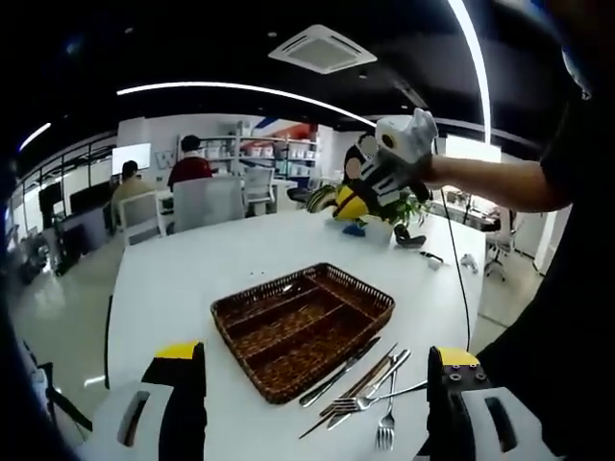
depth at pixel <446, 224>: 4.8 ft
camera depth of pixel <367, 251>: 2.7 ft
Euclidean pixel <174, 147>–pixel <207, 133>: 3.2 ft
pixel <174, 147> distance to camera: 12.5 ft
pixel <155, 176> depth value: 12.3 ft
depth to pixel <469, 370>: 0.2 ft
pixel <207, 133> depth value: 13.6 ft
